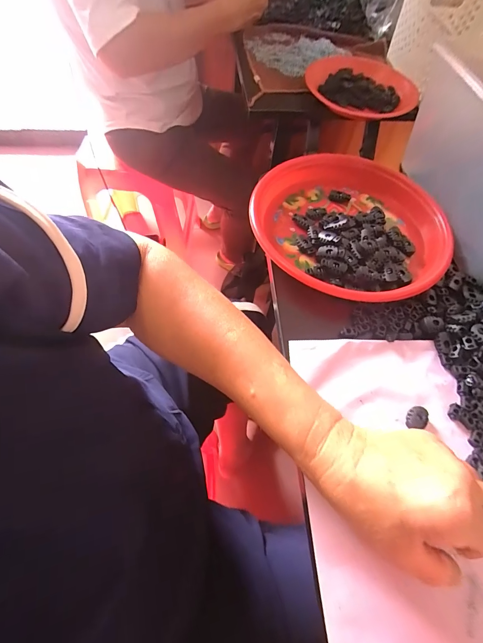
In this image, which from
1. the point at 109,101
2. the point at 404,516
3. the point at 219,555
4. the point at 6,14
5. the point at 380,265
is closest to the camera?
the point at 404,516

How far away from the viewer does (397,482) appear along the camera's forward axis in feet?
0.630

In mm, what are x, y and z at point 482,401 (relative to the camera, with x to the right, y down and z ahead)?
(219, 73, 284)

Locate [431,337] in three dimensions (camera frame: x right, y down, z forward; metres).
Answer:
(0.196, 0.017, 0.321)

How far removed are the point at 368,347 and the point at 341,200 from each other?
0.718ft

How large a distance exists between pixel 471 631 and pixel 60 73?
1.045 meters

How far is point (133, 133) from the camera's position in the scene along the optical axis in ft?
2.597

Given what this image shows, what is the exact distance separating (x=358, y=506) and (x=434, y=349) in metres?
0.196

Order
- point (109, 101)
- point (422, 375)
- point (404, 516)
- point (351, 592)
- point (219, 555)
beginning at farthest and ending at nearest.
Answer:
point (109, 101)
point (219, 555)
point (422, 375)
point (351, 592)
point (404, 516)

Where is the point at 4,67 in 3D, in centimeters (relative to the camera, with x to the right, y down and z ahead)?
(-52.7, -56.5, 68.8)

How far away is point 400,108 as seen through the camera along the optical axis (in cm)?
52.8

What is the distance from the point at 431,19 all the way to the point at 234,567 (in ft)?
3.298

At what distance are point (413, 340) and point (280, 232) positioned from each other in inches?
7.72

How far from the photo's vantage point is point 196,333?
249 millimetres

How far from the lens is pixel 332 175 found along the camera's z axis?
0.446m

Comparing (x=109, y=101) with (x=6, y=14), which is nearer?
(x=6, y=14)

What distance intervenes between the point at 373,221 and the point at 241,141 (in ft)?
3.222

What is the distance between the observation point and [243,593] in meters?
0.381

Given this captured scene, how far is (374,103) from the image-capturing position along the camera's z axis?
1.810ft

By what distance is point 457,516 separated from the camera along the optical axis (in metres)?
0.173

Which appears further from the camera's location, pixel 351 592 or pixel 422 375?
pixel 422 375

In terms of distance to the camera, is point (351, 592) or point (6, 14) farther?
point (6, 14)

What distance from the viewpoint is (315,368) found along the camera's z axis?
299mm
